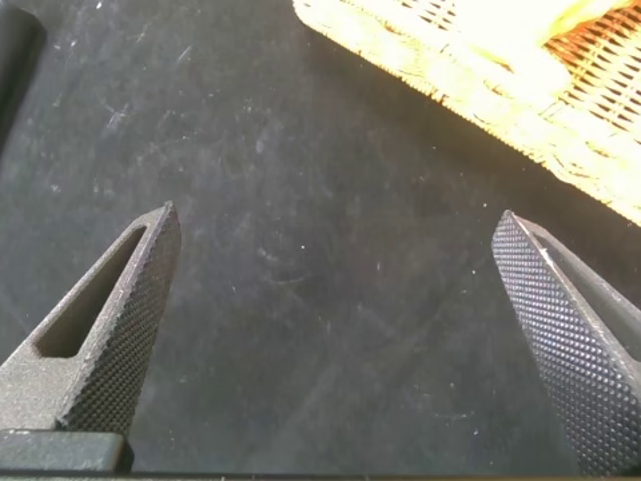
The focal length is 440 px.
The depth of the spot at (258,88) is 302 mm.
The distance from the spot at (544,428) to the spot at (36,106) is 429 mm.
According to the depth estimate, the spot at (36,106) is 345 mm from the camera.
